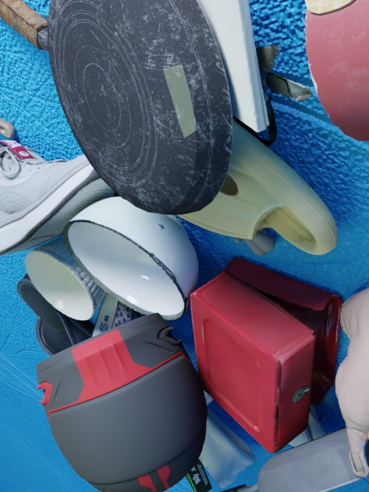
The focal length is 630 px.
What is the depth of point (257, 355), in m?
0.578
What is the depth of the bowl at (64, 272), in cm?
81.6
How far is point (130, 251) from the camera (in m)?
0.629
